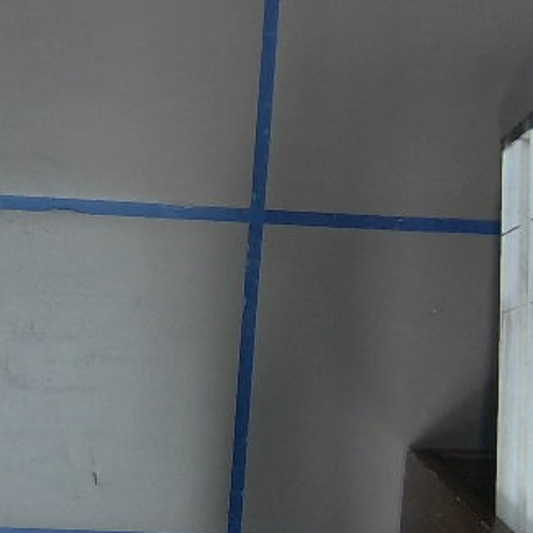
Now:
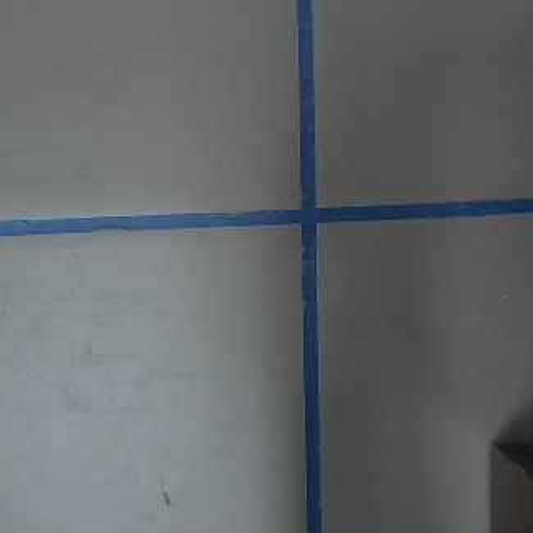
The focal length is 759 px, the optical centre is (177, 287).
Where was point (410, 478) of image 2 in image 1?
[330, 475]
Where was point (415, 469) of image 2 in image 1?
[335, 467]
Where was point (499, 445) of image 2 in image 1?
[415, 450]
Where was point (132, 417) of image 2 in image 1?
[68, 396]
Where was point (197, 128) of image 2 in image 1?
[157, 121]
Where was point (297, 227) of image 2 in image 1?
[244, 225]
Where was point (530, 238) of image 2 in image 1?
[461, 257]
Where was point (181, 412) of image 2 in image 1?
[116, 395]
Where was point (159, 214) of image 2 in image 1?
[113, 200]
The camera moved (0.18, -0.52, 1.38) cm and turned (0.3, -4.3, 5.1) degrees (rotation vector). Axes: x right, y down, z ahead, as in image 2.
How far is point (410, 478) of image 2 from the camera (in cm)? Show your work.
In image 1: (330, 475)
Lens distortion: small
Without the rotation = (330, 475) rotated by (-0.3, 4.3, -5.1) degrees = (407, 466)
Shift in y = 466 - 478 = -12 px
Pixels from centre = 466 - 287 = 179 px
Depth = (focal length * move down - pixels from centre * move ahead) / shift = (759 * (-0.52) - 179 * 1.38) / (-12) = (-394.68 - 247.02) / (-12) = -641.7 / (-12) = 53.5 cm
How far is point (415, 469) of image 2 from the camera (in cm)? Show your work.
In image 1: (335, 467)
Lens distortion: small
Without the rotation = (335, 467) rotated by (-0.3, 4.3, -5.1) degrees = (412, 457)
Shift in y = 457 - 469 = -12 px
Pixels from centre = 457 - 287 = 170 px
Depth = (focal length * move down - pixels from centre * move ahead) / shift = (759 * (-0.52) - 170 * 1.38) / (-12) = (-394.68 - 234.6) / (-12) = -629.28 / (-12) = 52.4 cm
